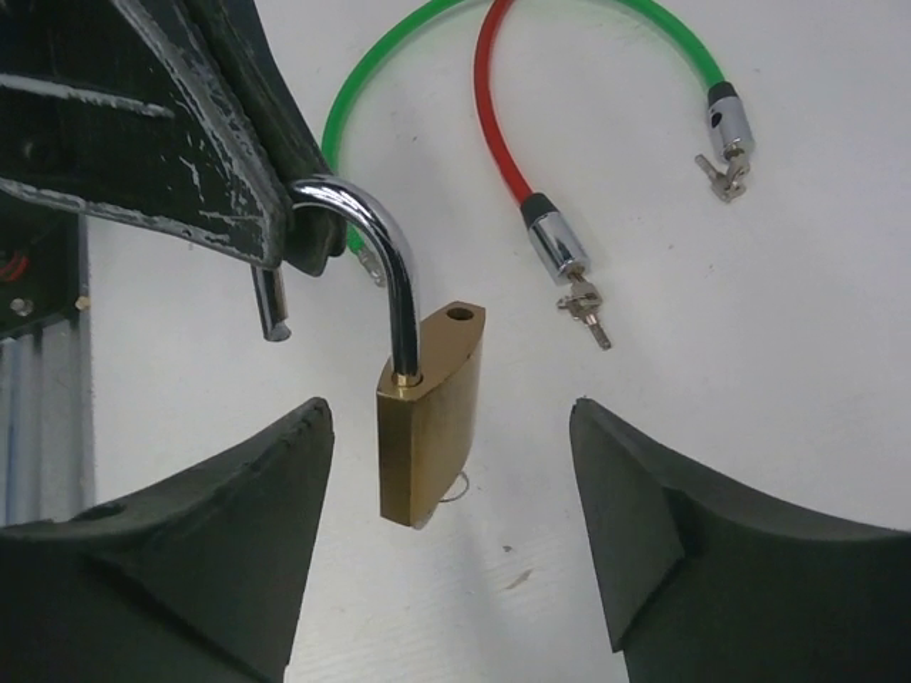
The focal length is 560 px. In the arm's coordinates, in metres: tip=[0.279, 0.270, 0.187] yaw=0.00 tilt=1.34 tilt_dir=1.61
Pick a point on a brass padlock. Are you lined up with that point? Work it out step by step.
Brass padlock: pixel (432, 373)
Spot straight below the gripper: (452, 411)
Gap right in the image: about 0.001 m
Gap up in the image: about -0.002 m
Image right, in the arm's axes = (cos(yaw), sin(yaw)) = (cos(0.00), sin(0.00)) = (1.000, 0.000)
Image up, in the arm's axes = (-sin(yaw), cos(yaw)) = (0.000, 1.000)
Move = gap right * image right + gap up * image up = 0.001 * (1.000, 0.000) + (-0.002) * (0.000, 1.000) = (0.001, -0.002) m
New position = tip + move = (0.279, 0.270) + (0.001, -0.002) = (0.280, 0.268) m
Distance to move = sqrt(0.001^2 + (-0.002)^2) = 0.002 m
Lined up (within 0.02 m)? 0.002 < 0.02, so yes
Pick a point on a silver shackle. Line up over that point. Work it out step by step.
Silver shackle: pixel (330, 192)
Spot straight below the gripper: (452, 411)
Gap right in the image: about -0.012 m
Gap up in the image: about 0.021 m
Image right, in the arm's axes = (cos(yaw), sin(yaw)) = (cos(0.00), sin(0.00)) = (1.000, 0.000)
Image up, in the arm's axes = (-sin(yaw), cos(yaw)) = (0.000, 1.000)
Move = gap right * image right + gap up * image up = -0.012 * (1.000, 0.000) + 0.021 * (0.000, 1.000) = (-0.012, 0.021) m
New position = tip + move = (0.279, 0.270) + (-0.012, 0.021) = (0.267, 0.291) m
Distance to move = sqrt((-0.012)^2 + 0.021^2) = 0.024 m
Lined up before the move (within 0.02 m)? 0.024 >= 0.02, so no
